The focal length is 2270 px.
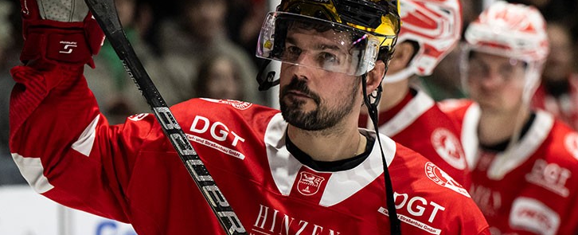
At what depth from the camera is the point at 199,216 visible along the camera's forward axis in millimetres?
4088

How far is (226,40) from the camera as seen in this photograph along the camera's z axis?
10.2m

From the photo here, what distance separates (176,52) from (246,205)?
5918mm

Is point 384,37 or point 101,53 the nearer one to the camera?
point 384,37

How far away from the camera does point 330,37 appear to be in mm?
4107

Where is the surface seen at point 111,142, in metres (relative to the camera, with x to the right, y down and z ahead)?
(-0.32, 0.05, 4.06)

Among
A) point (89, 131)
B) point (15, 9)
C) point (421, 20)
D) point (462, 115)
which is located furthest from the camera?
point (15, 9)

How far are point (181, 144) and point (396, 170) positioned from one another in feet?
1.63

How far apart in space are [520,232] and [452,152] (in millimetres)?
1510

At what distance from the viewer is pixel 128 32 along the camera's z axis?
9.75 meters

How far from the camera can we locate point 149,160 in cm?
405

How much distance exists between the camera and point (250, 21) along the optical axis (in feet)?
33.8

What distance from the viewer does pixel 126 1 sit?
977 cm

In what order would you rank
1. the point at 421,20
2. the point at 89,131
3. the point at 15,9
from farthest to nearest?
the point at 15,9
the point at 421,20
the point at 89,131

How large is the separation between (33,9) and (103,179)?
1.42 feet

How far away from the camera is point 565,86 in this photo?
1147 centimetres

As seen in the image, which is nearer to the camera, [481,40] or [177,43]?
[481,40]

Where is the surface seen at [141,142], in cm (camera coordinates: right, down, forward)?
(-27, 5, 409)

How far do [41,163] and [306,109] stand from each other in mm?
507

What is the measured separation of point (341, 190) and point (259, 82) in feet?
1.24

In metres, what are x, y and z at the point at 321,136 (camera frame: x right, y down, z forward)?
(0.06, 0.04, 4.19)

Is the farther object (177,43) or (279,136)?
(177,43)

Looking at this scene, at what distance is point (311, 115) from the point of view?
409cm
